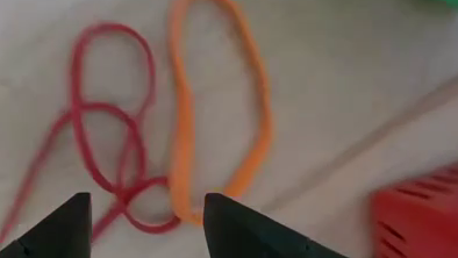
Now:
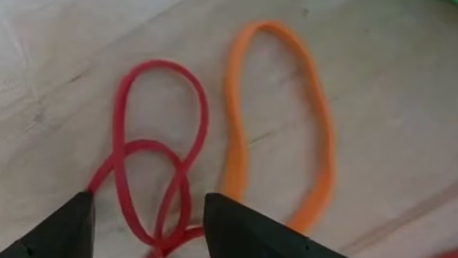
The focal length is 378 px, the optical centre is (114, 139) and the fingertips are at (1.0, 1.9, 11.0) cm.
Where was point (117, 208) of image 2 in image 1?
[79, 162]
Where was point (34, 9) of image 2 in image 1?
out of view
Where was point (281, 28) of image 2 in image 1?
out of view
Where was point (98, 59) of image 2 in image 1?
[52, 25]
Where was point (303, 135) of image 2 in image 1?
[243, 87]
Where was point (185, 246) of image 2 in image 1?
[144, 195]
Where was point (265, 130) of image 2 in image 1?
[208, 84]
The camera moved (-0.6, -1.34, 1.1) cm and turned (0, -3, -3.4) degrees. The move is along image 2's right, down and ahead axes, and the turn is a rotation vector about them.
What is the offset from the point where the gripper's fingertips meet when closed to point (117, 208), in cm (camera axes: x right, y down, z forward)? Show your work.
In image 1: (79, 162)
Lens distortion: small
With the camera's turn undone = (79, 162) rotated by (0, 3, 3.4) degrees = (98, 160)
Disparity in y = 160 - 208 = -48 px
Pixels from centre = 160 - 139 = 21 px
Depth = (focal length · move down - pixels from centre · move ahead) / disparity = (378 · (-1.34) - 21 · 1.1) / (-48) = (-506.52 - 23.1) / (-48) = -529.62 / (-48) = 11.0 cm
Right of the camera = (x - centre x) · depth / focal length = (117 - 114) · 11.0 / 378 = 0.1 cm
Down from the camera = (y - centre y) · depth / focal length = (208 - 139) · 11.0 / 378 = 2.0 cm
From the fingertips = (right, down, depth) - fingertips = (0.1, 2.0, 11.0) - (1.0, 1.9, 11.0) = (-0.9, 0.1, 0.0) cm
Between the fingers? yes
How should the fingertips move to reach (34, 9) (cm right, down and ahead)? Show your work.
In image 1: out of view, so can't triangulate
Estimated depth ≈ 9.7 cm
Right of the camera = (x - centre x) · depth / focal length = (34 - 114) · 9.7 / 378 = -2.1 cm
Down from the camera = (y - centre y) · depth / focal length = (9 - 139) · 9.7 / 378 = -3.3 cm
From the fingertips = (right, down, depth) - fingertips = (-2.1, -3.3, 9.7) - (1.0, 1.9, 11.0) = (-3.1, -5.2, -1.3) cm
Between the fingers? no
